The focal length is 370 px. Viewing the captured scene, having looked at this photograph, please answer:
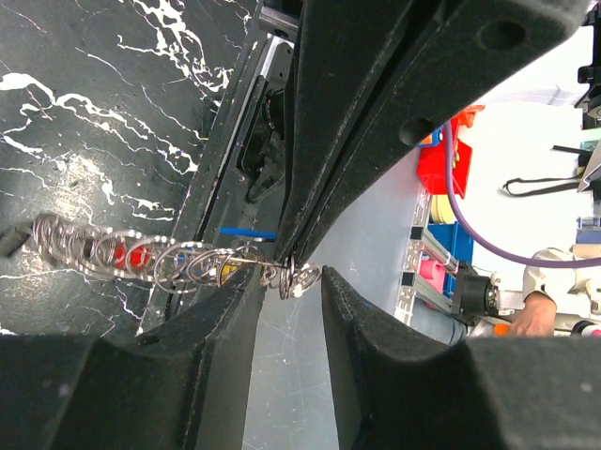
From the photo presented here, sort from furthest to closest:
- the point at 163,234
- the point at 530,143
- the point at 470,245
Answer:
1. the point at 530,143
2. the point at 470,245
3. the point at 163,234

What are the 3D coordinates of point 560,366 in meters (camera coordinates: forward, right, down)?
(0.032, 0.024, 0.012)

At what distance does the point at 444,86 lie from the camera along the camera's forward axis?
0.276ft

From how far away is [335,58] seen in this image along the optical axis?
8.6cm

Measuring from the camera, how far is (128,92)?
349 mm

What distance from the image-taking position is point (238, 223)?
45.5cm

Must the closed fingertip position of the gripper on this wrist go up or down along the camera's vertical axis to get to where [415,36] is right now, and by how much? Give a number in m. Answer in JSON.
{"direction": "up", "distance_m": 0.059}

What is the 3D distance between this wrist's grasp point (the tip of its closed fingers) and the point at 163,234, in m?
0.266

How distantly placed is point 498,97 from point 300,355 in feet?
1.360

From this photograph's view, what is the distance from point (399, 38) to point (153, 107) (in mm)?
343

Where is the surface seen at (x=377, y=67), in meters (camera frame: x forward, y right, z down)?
(0.086, 0.020, -0.038)

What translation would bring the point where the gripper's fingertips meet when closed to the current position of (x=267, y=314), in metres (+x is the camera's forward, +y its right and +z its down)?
(0.342, -0.033, 0.097)

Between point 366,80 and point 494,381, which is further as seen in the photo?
point 366,80

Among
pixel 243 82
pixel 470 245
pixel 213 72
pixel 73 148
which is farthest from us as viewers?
pixel 470 245

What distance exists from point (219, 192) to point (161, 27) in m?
0.182

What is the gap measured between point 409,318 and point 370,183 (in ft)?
2.440

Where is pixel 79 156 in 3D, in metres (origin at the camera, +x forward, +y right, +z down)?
(0.318, -0.187, -0.063)

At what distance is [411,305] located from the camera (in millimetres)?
797

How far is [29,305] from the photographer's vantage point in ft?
0.960

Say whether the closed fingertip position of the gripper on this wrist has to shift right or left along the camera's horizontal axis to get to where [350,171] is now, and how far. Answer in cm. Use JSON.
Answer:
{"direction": "right", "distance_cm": 1.9}

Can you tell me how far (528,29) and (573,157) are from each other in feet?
8.742

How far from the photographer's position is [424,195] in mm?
887

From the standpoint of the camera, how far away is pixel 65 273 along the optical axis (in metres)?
0.311

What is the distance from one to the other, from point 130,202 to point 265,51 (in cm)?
27.5

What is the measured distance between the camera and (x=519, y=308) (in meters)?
0.941

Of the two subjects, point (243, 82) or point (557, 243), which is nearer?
point (243, 82)

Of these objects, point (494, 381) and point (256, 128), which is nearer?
point (494, 381)
